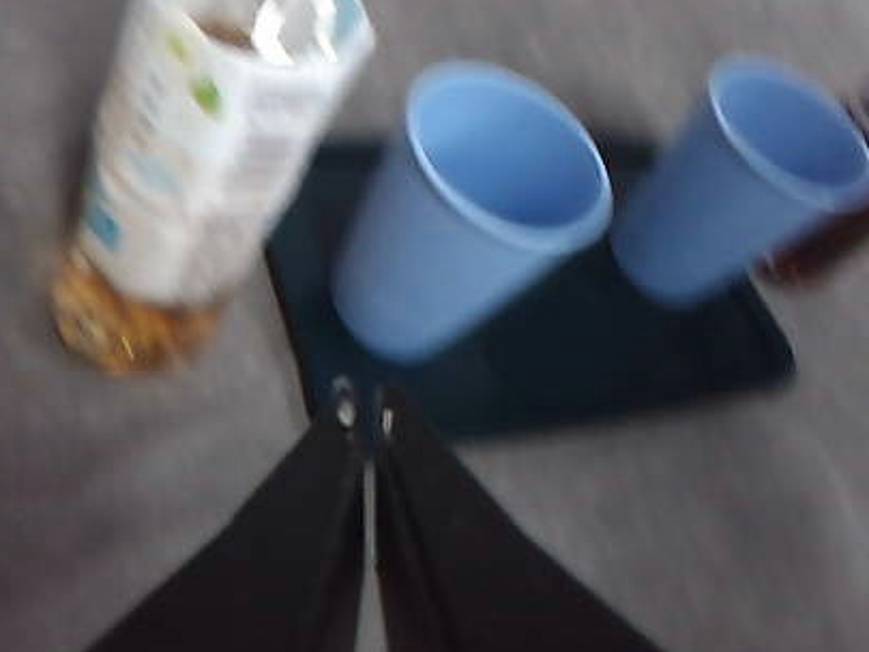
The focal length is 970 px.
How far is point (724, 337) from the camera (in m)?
0.50
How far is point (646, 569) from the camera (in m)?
0.40
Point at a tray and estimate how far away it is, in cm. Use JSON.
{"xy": [580, 352], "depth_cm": 45.7}
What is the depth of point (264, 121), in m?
0.26
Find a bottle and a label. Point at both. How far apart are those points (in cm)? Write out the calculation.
Bottle: pixel (247, 33), depth ≈ 25.2 cm
Label: pixel (209, 129), depth ≈ 26.3 cm
Offset across the image ≈ 2.7 cm
Depth offset = 26.3 - 25.2 = 1.1 cm
Total distance = √(offset across the image² + depth offset²) = √(2.7² + 1.1²) = 2.9 cm
